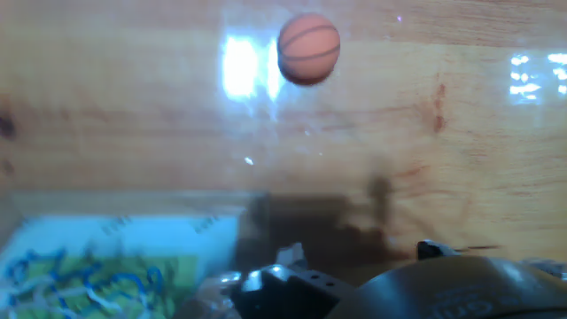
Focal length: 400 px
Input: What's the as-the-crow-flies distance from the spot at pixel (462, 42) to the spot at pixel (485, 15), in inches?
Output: 1.0
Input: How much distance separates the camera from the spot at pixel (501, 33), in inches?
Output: 12.2
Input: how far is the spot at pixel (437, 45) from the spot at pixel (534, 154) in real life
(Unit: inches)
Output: 5.2
